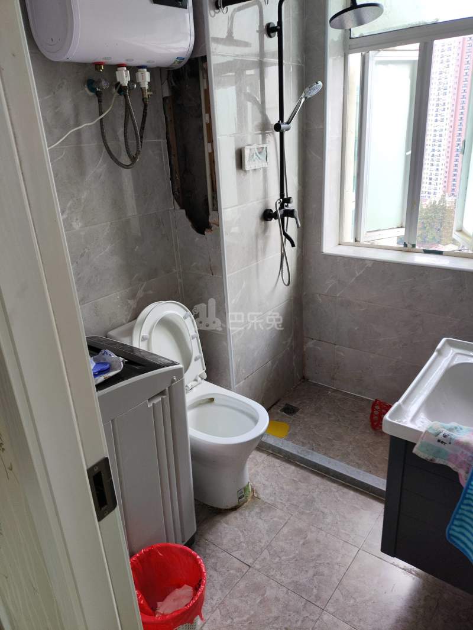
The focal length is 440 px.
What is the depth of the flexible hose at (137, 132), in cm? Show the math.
Endpoints: (142, 99), (139, 158)
Physical size ≈ 23.0 cm
Apparent size = √((142 - 139)² + (158 - 99)²) = 59 px
Depth = focal length × physical size / apparent size = 440 × 23.0 / 59 = 171.5 cm
